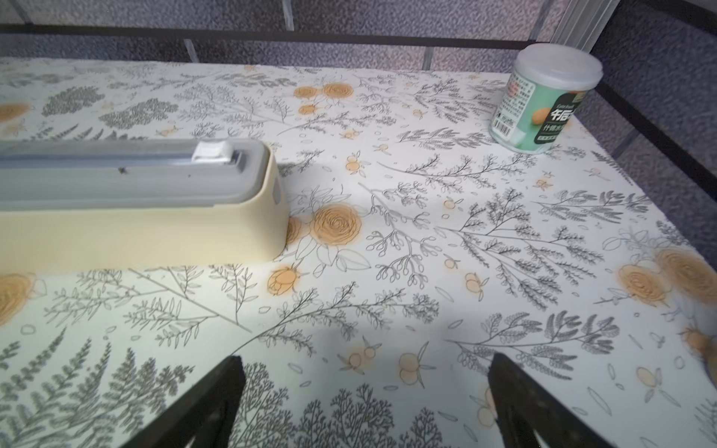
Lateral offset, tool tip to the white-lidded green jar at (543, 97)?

6.3 inches to the right

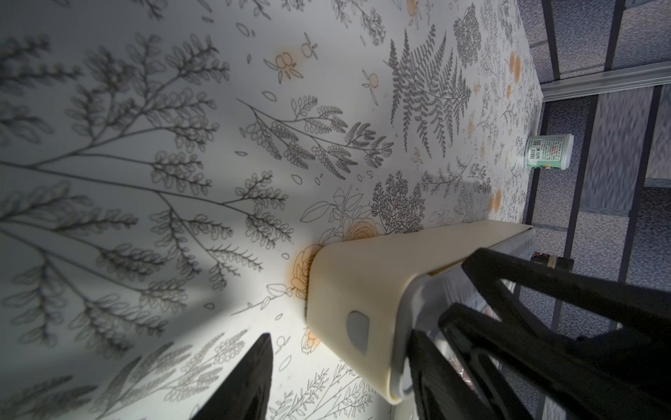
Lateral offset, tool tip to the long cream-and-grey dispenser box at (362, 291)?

0.4 inches to the right

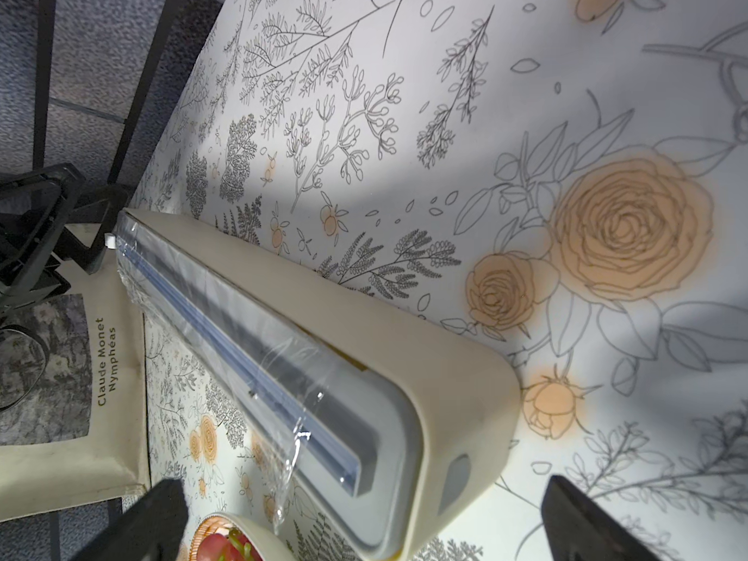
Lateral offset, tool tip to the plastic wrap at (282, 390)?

1.1 inches to the left

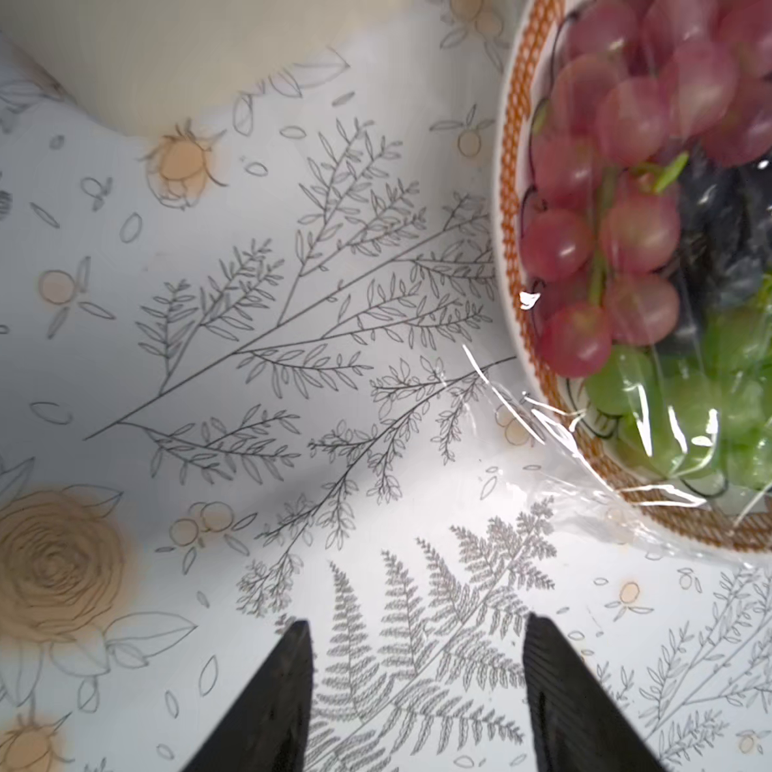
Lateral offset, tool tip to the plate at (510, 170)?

1.0 inches to the right

